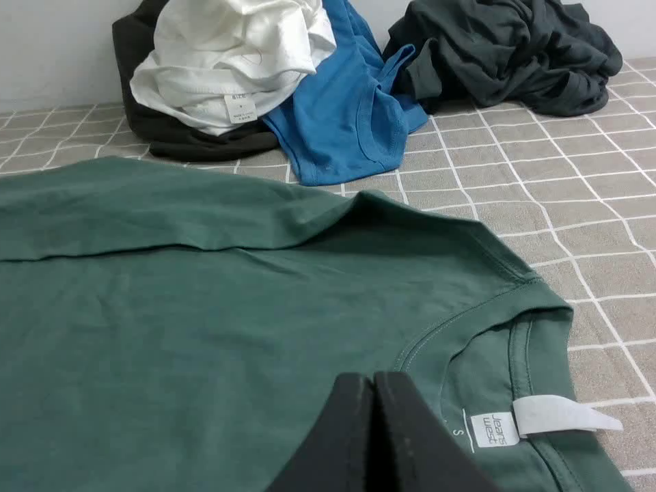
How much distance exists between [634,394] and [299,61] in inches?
15.56

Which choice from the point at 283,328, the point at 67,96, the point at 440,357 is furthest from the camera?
the point at 67,96

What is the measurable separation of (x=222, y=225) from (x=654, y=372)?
304mm

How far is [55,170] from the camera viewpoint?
0.573m

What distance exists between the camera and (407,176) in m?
0.526

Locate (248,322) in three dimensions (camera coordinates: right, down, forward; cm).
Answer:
(-4.9, 4.7, 38.1)

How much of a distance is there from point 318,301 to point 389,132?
228 millimetres

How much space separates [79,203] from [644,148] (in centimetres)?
46.8

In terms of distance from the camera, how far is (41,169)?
611 millimetres

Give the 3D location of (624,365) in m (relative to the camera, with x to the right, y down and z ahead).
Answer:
(0.155, 0.063, 0.319)

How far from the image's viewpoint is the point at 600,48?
25.44 inches

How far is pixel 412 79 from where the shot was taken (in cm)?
59.1

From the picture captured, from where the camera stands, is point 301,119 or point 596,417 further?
point 301,119

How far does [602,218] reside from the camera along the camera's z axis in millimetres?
440

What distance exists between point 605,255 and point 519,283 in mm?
71

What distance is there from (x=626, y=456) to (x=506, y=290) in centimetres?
12.6

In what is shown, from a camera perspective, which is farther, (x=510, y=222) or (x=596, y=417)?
(x=510, y=222)

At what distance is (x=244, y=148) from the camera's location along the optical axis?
22.99 inches

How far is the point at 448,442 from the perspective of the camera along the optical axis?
0.087m

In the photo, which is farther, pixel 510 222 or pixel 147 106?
pixel 147 106

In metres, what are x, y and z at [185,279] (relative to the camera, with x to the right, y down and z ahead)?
(-0.096, 0.023, 0.425)

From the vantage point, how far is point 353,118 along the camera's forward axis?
1.900ft

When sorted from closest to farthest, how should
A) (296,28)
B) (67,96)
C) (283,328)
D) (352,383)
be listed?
(352,383)
(283,328)
(296,28)
(67,96)
